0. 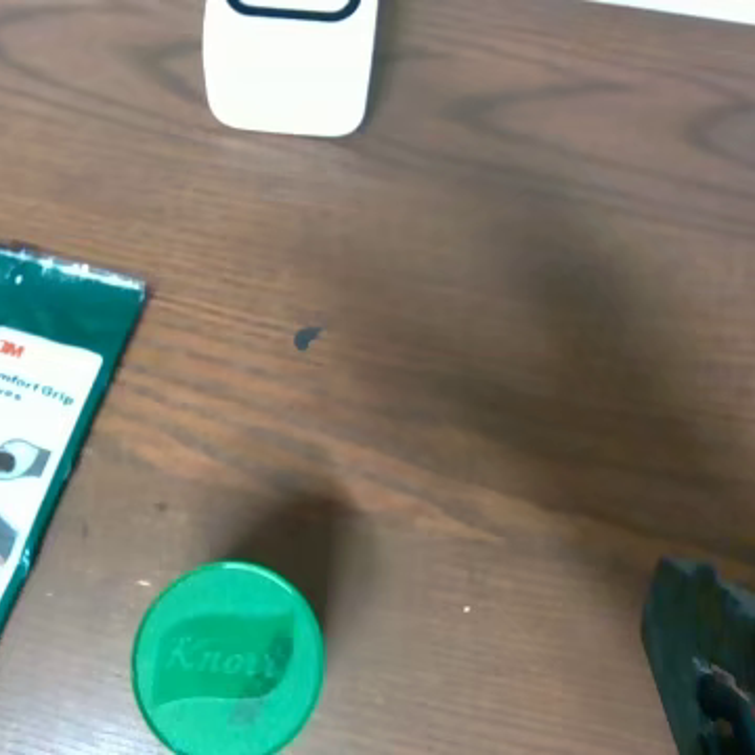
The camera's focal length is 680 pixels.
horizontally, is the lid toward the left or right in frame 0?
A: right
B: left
B
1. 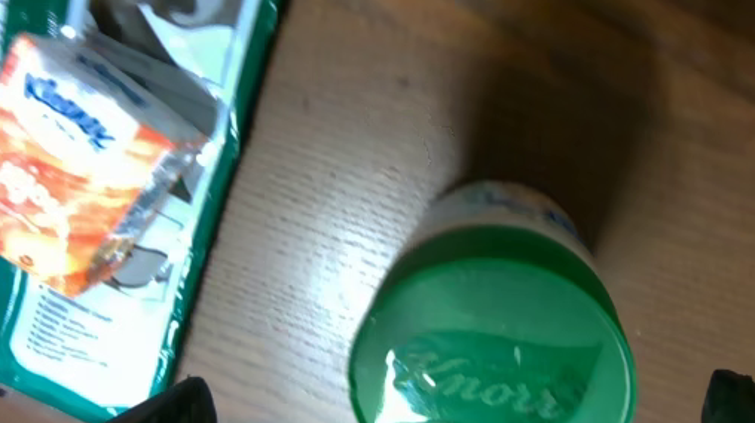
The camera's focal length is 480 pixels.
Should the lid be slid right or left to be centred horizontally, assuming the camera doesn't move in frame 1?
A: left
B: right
A
